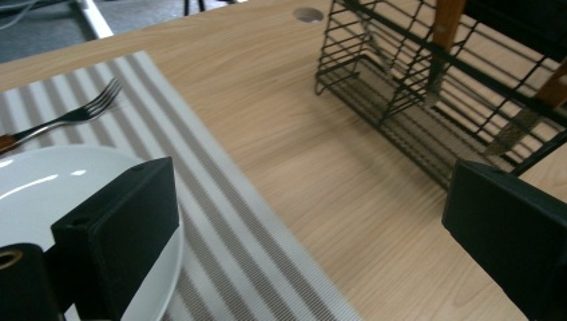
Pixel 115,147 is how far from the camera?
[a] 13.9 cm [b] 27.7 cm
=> b
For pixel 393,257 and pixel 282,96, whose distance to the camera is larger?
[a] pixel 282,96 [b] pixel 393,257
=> a
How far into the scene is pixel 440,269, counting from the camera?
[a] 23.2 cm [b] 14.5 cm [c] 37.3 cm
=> a
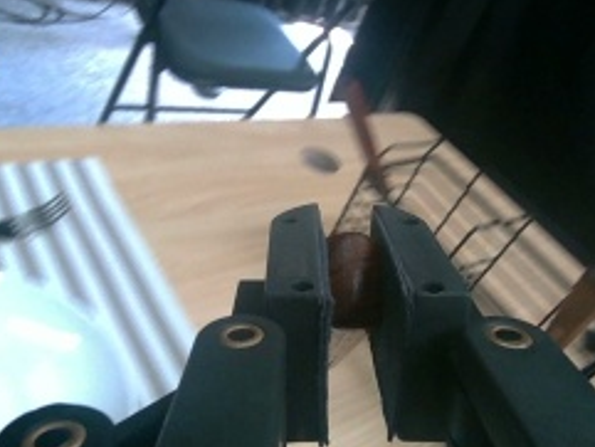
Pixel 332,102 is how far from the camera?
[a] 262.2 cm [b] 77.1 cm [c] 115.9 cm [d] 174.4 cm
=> d
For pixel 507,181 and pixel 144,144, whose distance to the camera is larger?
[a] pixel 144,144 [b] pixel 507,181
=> b
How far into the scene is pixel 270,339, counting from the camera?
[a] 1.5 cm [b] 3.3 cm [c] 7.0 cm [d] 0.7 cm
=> c
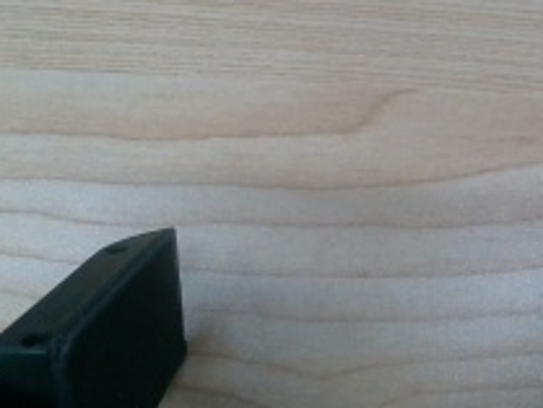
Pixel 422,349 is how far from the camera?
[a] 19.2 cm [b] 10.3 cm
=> b
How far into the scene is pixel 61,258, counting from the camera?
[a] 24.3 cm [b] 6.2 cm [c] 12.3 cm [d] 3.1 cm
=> c
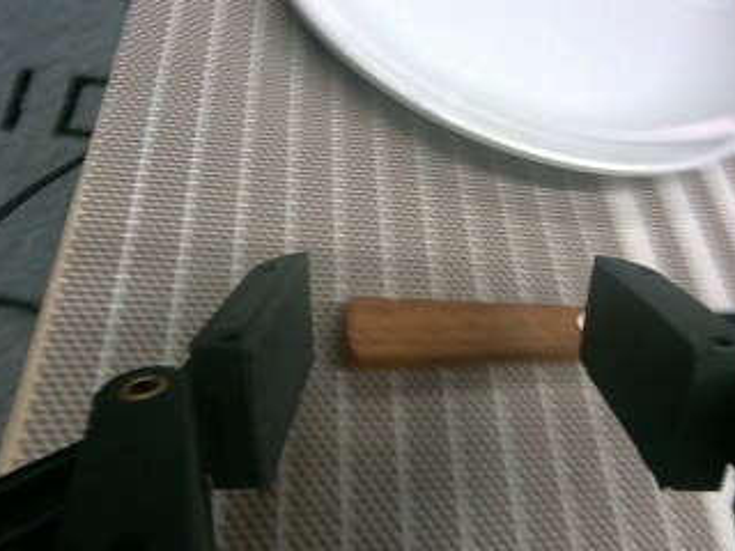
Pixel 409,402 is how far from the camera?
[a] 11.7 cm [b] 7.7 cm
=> a
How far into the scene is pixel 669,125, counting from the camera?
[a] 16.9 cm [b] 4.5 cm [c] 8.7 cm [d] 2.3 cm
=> a
